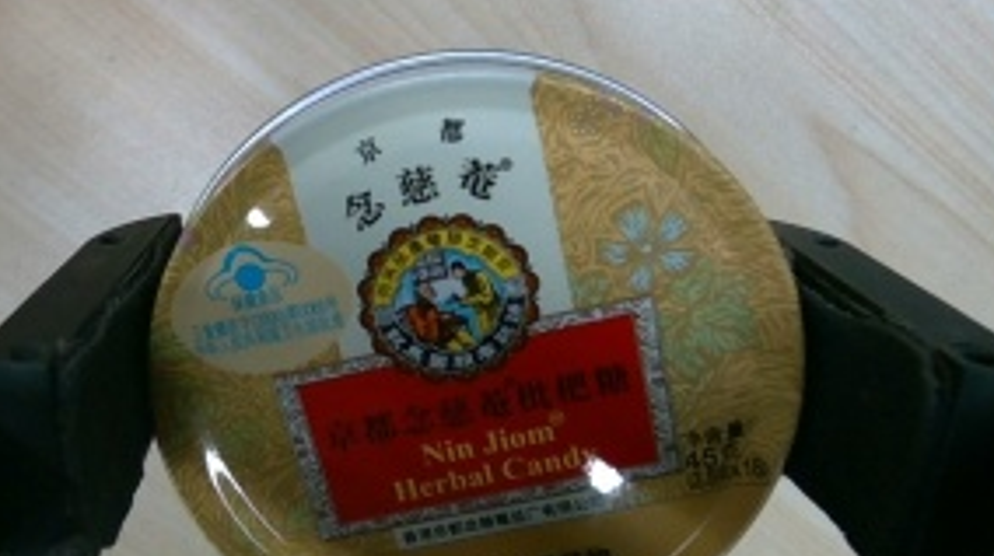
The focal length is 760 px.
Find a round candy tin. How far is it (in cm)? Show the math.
Location: (477, 323)
Endpoints: (155, 342), (799, 342)
Size in the image = 799 - 155 = 644 px
True size ≈ 6.1 cm
Distance = focal length * true size / size in the image = 760 * 6.1 / 644 = 7.2 cm
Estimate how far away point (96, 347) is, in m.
0.07
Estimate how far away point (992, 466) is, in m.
0.06
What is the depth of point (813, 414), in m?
0.07
